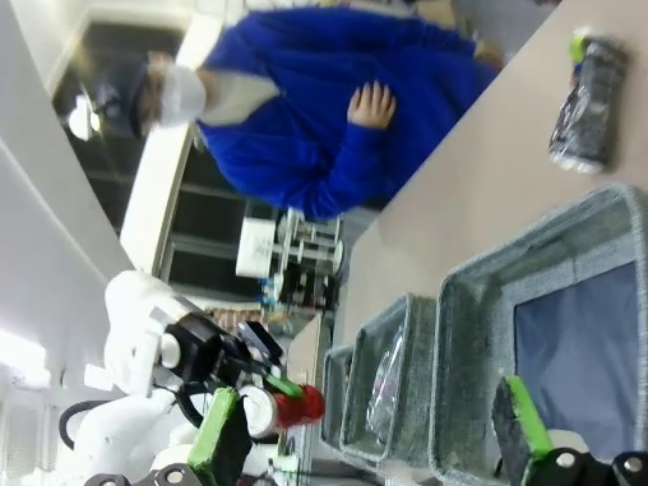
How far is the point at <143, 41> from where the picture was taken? 415.6 cm from the camera.
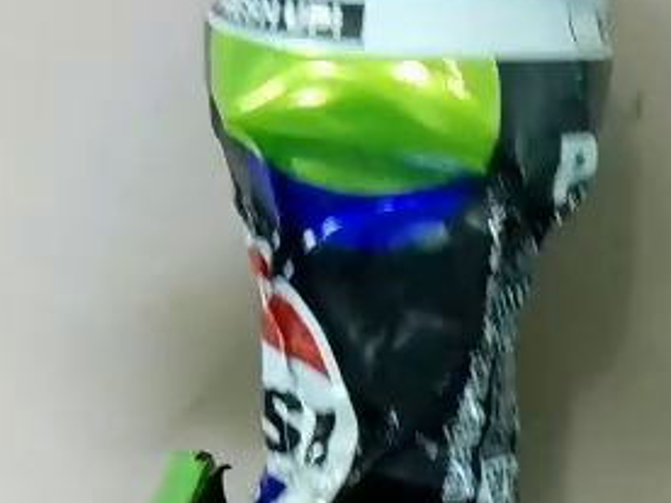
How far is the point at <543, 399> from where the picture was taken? 16.7 cm from the camera.
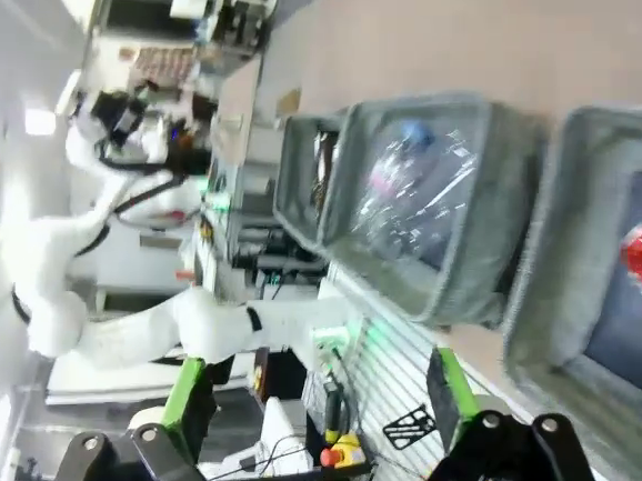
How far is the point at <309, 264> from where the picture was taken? 231.4 cm from the camera.
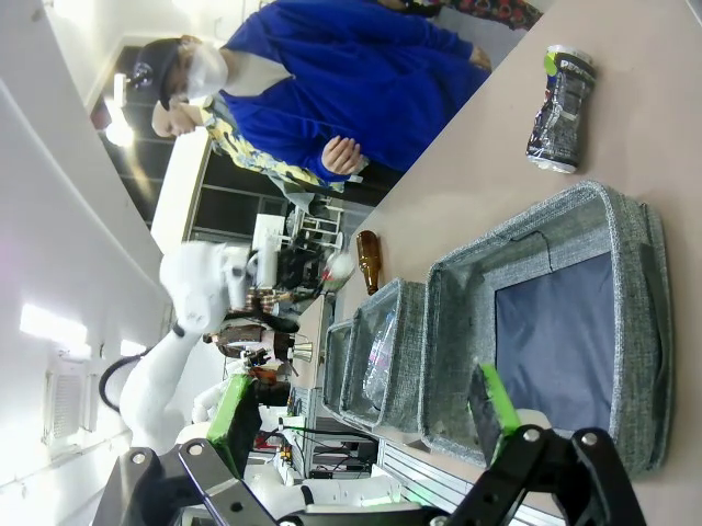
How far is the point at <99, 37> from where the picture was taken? 296.1 cm from the camera.
